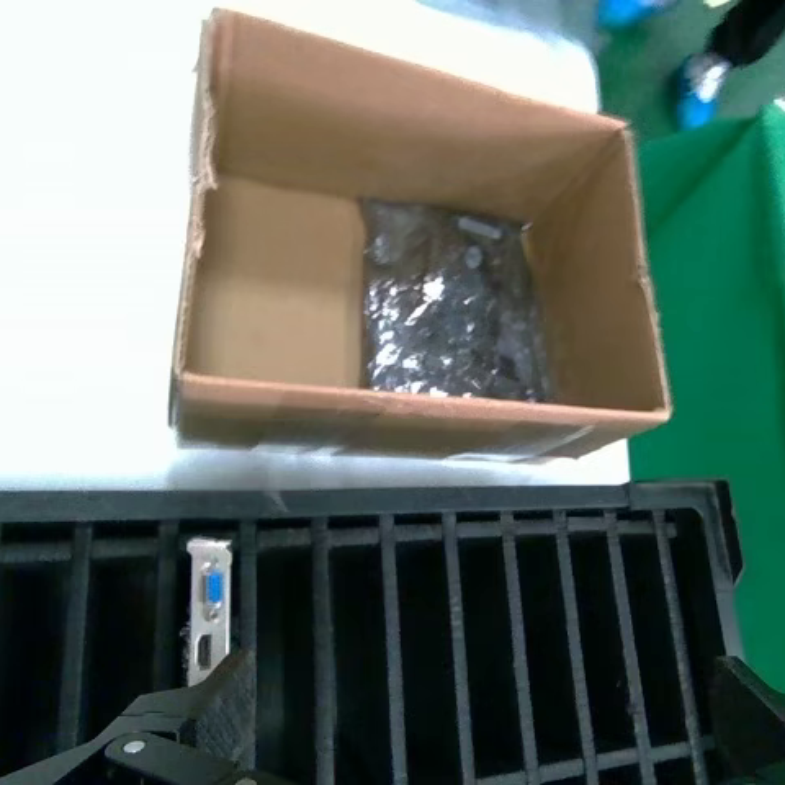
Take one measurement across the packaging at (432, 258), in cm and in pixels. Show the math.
Real size: about 26.9 cm
Opposite edges: (415, 454), (448, 76)
Apparent size = sqrt((448 - 415)^2 + (454 - 76)^2) = 379 px
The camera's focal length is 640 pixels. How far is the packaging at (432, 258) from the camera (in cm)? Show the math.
Depth = focal length * real size / apparent size = 640 * 26.9 / 379 = 45.4 cm
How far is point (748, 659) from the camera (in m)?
0.80
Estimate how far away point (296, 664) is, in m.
0.41
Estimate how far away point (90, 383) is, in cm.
44.1
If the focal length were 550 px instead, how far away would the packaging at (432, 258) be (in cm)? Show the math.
Depth = focal length * real size / apparent size = 550 * 26.9 / 379 = 39.0 cm
